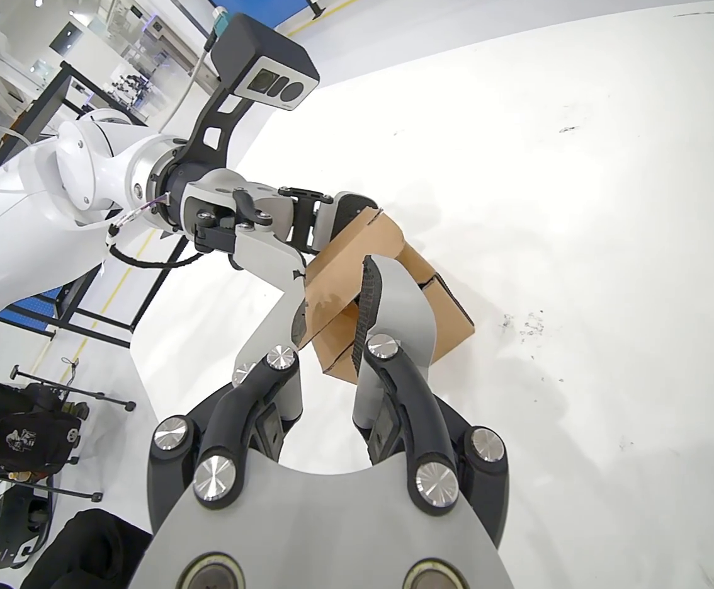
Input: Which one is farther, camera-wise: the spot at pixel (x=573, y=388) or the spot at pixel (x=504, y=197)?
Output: the spot at pixel (x=504, y=197)
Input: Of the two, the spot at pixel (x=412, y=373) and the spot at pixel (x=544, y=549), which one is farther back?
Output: the spot at pixel (x=544, y=549)
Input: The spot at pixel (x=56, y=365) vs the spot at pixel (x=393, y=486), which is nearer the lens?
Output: the spot at pixel (x=393, y=486)
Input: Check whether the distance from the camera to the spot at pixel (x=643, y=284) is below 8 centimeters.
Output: no
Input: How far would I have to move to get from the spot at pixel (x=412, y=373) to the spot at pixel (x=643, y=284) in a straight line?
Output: approx. 17.3 centimeters
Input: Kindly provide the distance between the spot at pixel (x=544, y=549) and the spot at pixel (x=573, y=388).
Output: approx. 8.1 centimeters
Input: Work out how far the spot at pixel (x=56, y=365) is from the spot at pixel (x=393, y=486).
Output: approx. 384.9 centimeters
